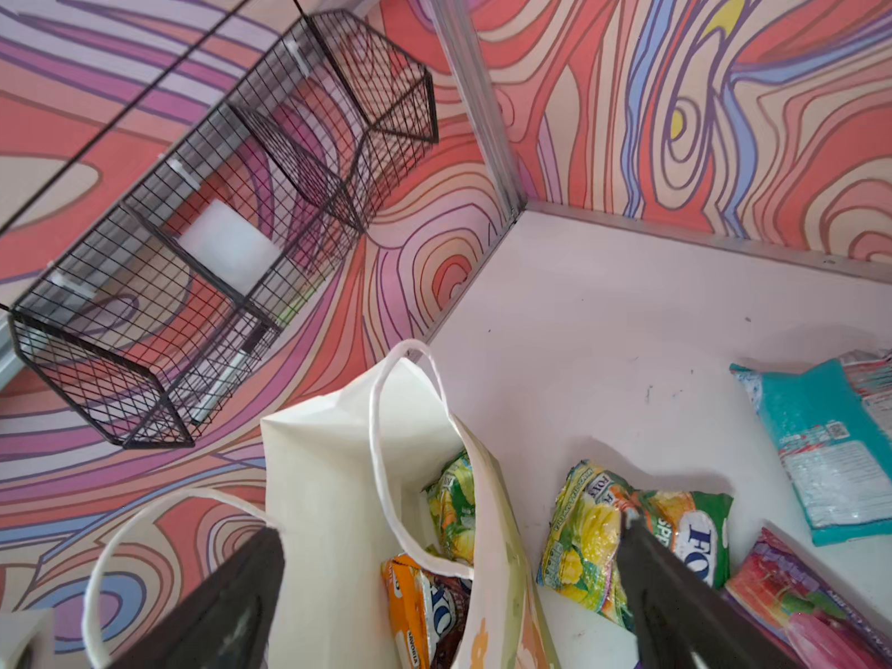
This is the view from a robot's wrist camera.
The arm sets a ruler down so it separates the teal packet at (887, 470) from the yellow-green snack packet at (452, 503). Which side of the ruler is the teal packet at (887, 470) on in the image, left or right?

Right

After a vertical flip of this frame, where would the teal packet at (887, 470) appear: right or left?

Right

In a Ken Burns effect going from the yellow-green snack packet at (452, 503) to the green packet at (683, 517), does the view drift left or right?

Right

